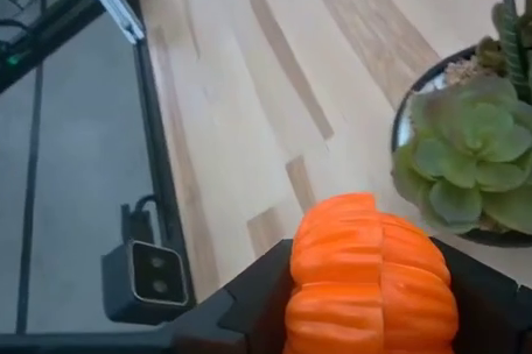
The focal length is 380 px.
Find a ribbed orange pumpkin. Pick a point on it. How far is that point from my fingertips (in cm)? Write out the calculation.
Where the fingertips would meet: at (358, 250), depth ≈ 10.9 cm
Ribbed orange pumpkin: at (370, 290), depth ≈ 7.1 cm
Ahead = object depth - fingertip depth = 7.1 - 10.9 = -3.8 cm
Right of the fingertips ≈ -0.2 cm
Down from the fingertips ≈ 0.1 cm
Distance = √(ahead² + right² + down²) = √((-3.8)² + (-0.2)² + 0.1²) = 3.8 cm
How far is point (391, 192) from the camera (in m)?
0.24
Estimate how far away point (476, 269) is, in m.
0.08
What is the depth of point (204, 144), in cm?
32.8
